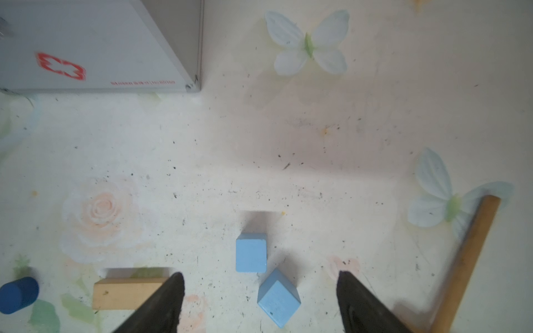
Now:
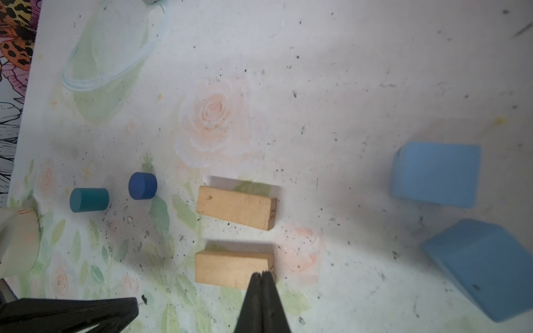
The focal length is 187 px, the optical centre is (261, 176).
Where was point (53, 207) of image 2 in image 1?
out of view
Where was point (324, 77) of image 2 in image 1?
[195, 183]
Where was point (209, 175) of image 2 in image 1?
[104, 268]
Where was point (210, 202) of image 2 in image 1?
[107, 297]
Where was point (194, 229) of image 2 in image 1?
[92, 323]
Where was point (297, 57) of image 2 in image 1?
[174, 167]
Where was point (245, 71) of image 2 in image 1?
[131, 174]
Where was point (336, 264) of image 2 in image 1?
[215, 315]
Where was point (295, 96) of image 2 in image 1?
[175, 196]
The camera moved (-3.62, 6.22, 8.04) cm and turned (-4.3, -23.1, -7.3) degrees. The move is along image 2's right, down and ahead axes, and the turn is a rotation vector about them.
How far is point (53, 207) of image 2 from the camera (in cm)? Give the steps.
In image 1: out of view, so can't triangulate
Depth by eye ≈ 32.9 cm
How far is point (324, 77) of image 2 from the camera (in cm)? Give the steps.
In image 1: (195, 183)
Lens distortion: small, but non-square pixels can throw off triangulation
Depth by eye ≈ 15.1 cm
